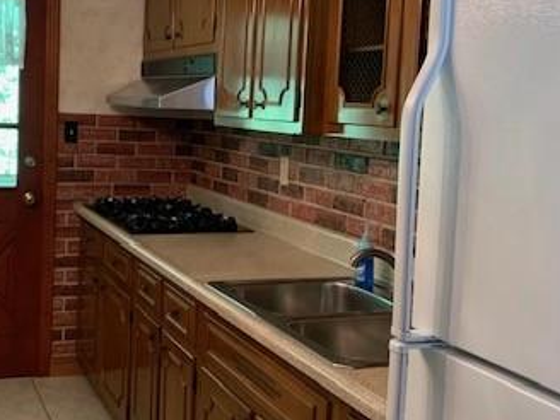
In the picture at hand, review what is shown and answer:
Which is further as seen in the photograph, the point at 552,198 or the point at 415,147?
the point at 415,147

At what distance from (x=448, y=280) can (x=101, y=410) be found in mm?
3044

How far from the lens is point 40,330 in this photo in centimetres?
430

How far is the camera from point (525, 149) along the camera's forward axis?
43.2 inches

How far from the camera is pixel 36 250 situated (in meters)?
4.25

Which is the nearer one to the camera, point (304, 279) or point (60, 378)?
point (304, 279)

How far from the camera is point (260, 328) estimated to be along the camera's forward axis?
215cm

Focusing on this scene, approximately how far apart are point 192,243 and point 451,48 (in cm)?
220

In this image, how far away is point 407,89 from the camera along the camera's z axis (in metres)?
2.21

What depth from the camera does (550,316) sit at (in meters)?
1.07

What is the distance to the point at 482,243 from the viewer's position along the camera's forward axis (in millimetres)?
1172

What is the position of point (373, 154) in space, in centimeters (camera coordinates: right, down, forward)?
(32, -19, 287)

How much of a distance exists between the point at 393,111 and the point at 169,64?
189 centimetres

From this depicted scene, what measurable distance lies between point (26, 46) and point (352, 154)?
2.01 metres

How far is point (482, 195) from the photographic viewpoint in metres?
1.17

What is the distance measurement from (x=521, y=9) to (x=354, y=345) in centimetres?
149

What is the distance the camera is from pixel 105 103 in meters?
4.29

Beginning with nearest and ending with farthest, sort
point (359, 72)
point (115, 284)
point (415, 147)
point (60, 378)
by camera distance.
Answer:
point (415, 147)
point (359, 72)
point (115, 284)
point (60, 378)

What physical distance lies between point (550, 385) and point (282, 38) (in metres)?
1.89

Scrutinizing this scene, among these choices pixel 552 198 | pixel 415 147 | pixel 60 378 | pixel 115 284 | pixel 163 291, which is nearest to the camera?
pixel 552 198

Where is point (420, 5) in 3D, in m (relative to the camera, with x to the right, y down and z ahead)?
(0.36, -0.53, 2.16)

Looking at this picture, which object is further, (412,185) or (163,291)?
(163,291)

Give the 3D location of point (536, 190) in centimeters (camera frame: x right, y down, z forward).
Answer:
(32, -3, 108)
